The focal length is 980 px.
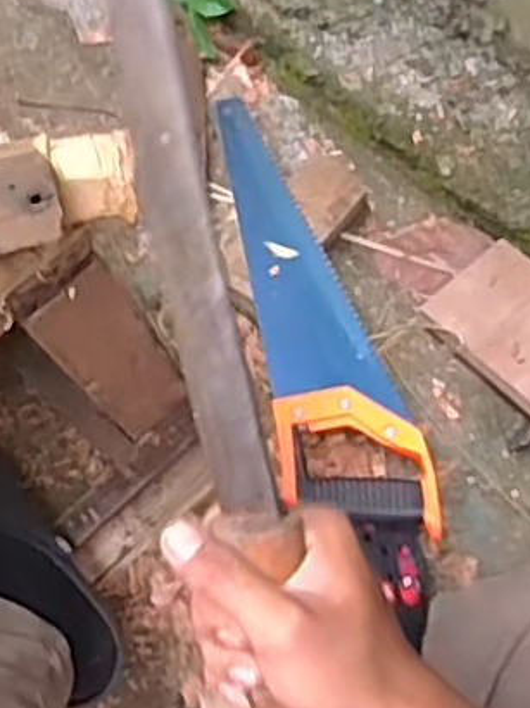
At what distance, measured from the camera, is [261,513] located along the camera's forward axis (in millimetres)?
397

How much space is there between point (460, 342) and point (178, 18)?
16.62 inches

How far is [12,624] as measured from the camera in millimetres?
581

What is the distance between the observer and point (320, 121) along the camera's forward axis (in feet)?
3.091

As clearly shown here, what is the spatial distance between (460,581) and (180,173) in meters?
0.554

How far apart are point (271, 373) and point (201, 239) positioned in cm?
46.9

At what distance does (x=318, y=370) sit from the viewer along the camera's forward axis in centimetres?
82.6

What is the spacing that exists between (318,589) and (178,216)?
156 mm

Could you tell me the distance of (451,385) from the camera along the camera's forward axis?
86.6 cm

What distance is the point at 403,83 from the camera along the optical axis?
88.6 cm

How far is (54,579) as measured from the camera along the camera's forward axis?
26.92 inches

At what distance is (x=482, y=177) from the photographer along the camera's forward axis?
0.857m

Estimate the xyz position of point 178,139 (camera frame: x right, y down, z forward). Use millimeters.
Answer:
(-32, -80, 364)

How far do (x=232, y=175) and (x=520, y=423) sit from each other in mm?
339

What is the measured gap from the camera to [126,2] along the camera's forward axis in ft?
1.165

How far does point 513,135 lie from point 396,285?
168 mm

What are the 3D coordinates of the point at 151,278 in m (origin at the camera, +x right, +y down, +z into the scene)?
(-0.104, -0.070, 0.899)

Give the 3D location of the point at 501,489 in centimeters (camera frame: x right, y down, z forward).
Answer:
(20.4, 11.6, 84.1)
